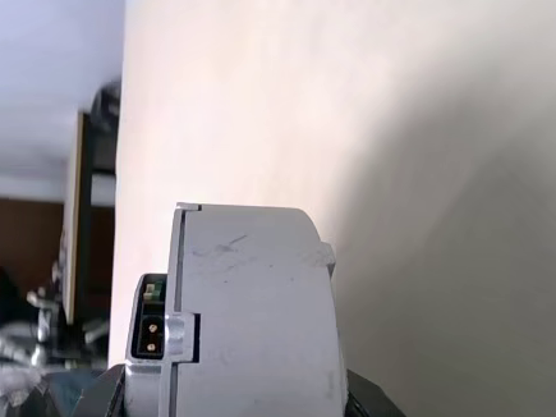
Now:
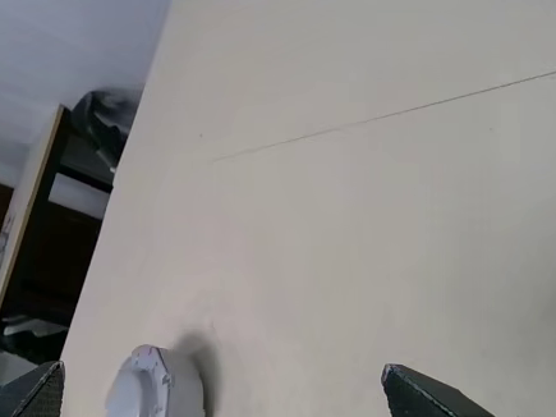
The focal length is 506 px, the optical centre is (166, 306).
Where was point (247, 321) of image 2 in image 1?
hidden
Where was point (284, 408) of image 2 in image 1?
hidden
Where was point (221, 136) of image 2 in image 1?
[172, 90]
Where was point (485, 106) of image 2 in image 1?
out of view
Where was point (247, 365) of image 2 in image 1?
hidden
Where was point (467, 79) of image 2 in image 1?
out of view
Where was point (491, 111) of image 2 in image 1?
out of view
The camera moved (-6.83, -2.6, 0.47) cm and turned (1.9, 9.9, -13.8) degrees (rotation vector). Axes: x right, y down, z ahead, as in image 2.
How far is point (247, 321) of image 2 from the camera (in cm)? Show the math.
Same point in image 1: hidden, so can't triangulate
Depth ~ 28.6 cm
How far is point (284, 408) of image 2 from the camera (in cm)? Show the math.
Same point in image 1: hidden, so can't triangulate
Depth ~ 23.7 cm
